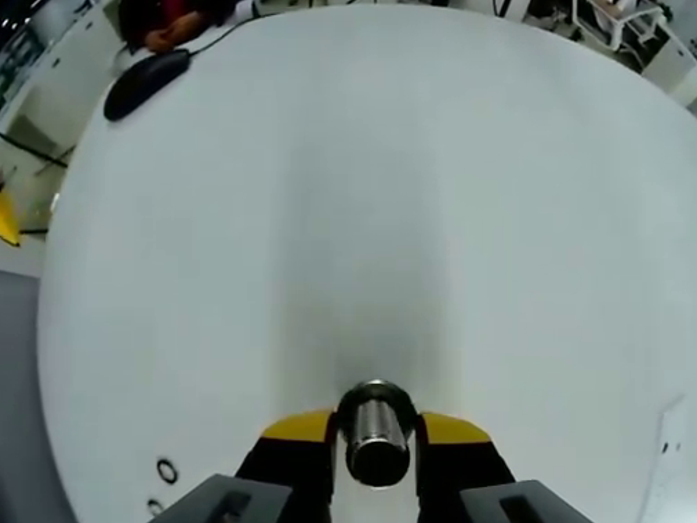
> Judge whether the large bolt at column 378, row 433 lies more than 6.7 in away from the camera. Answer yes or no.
no
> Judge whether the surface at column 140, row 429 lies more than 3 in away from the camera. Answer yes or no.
yes
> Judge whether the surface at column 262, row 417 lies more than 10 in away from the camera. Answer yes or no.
no
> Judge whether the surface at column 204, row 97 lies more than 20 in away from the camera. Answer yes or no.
no
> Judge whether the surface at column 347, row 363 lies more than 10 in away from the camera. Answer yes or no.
no
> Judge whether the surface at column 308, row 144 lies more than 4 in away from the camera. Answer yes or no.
yes
